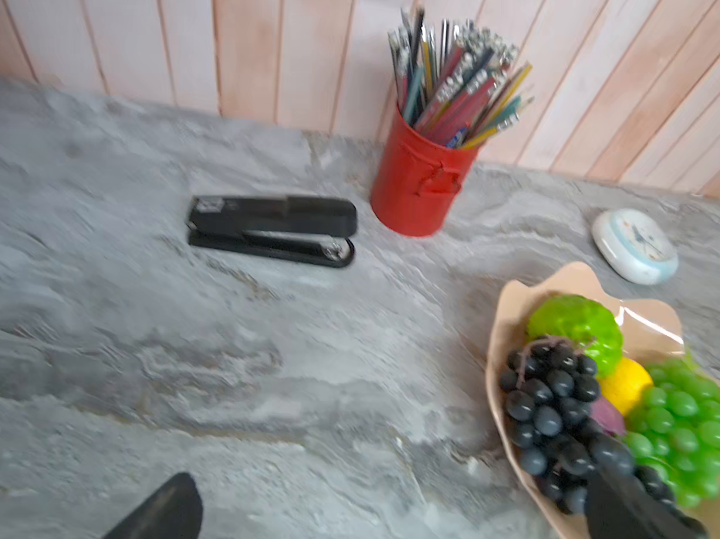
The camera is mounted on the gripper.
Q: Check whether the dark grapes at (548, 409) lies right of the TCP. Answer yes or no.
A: yes
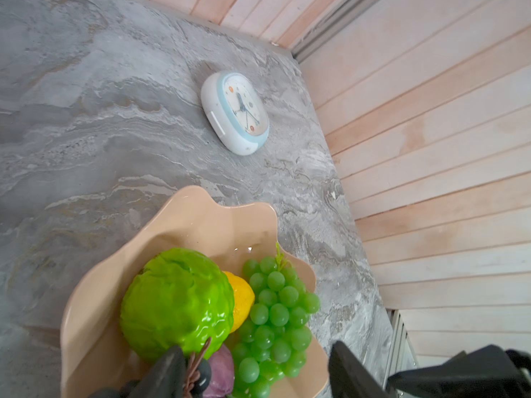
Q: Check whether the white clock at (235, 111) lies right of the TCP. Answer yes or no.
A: no
